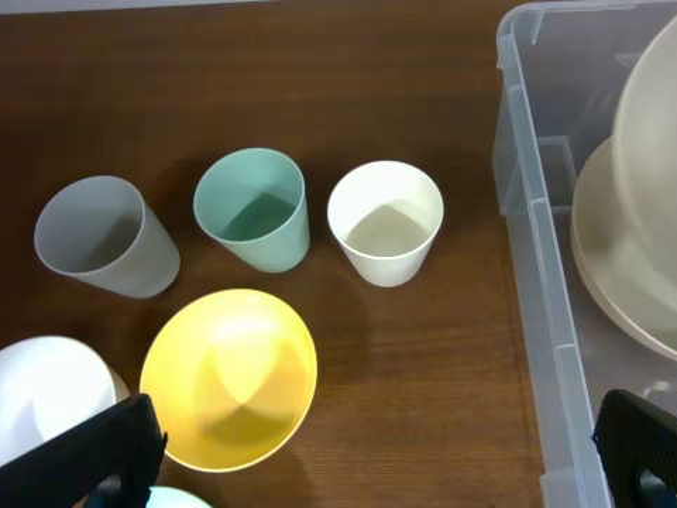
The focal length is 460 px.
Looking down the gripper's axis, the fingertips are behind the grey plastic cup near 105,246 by 254 millimeters.
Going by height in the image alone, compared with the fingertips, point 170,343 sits higher.
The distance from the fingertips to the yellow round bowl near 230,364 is 285 millimeters.
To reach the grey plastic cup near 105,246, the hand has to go left.
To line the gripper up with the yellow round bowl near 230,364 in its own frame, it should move 117 millimeters to the left and 157 millimeters down.
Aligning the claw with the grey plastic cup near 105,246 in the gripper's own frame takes 220 millimeters to the left and 80 millimeters down.
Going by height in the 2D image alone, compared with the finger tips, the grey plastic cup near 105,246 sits higher.
